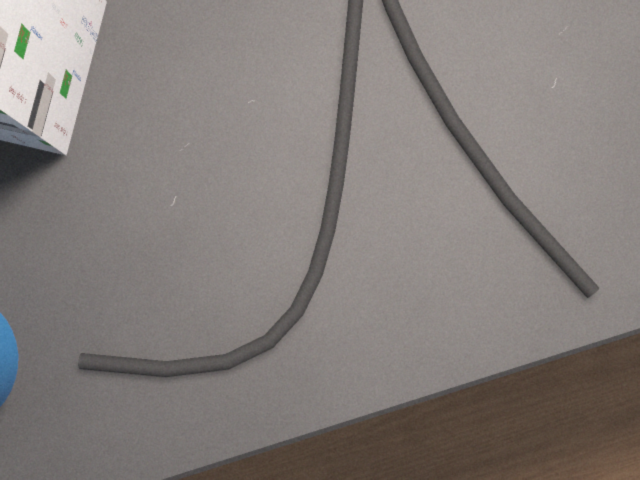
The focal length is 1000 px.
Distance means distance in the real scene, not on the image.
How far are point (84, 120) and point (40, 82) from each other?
52 mm

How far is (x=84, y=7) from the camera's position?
366mm

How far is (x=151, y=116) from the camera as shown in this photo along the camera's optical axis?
1.277ft

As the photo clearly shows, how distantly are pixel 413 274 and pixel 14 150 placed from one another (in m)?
0.162

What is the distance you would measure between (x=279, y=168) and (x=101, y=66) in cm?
8.1

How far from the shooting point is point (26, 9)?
1.015ft

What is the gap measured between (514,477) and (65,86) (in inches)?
30.21

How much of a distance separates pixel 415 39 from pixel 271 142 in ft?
0.225

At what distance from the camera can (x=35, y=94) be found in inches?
13.21

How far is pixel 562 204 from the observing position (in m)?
0.386

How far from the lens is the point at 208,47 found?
39.2 centimetres

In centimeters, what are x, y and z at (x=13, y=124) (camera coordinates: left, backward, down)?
(10.3, -33.4, -3.9)

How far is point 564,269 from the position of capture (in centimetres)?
37.9

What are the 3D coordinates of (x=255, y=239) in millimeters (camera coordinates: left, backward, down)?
(25, -385, 0)

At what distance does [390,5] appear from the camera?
38.7 cm

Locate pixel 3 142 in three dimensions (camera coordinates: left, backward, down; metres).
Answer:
(0.123, -0.388, -0.038)

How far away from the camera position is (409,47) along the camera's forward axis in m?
0.386

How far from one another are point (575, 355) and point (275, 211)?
2.319 ft
